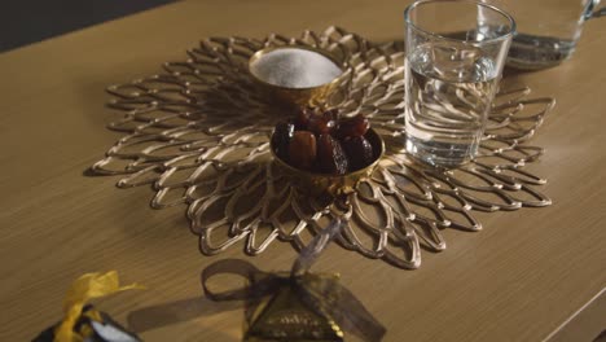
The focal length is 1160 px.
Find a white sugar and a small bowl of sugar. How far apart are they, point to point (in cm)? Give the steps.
White sugar: at (295, 68), depth ~ 104.7 cm
Small bowl of sugar: at (297, 73), depth ~ 104.3 cm
Offset across the image ~ 0.5 cm
Depth offset = 104.7 - 104.3 = 0.4 cm
Total distance = sqrt(offset across the image**2 + depth offset**2) = sqrt(0.5**2 + 0.4**2) = 0.6 cm
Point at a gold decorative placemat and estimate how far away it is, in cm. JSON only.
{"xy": [259, 202], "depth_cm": 92.5}
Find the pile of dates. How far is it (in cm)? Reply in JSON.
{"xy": [324, 141], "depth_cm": 90.6}
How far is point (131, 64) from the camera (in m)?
1.130
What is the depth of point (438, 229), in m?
0.907
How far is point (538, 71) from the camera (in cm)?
114.2
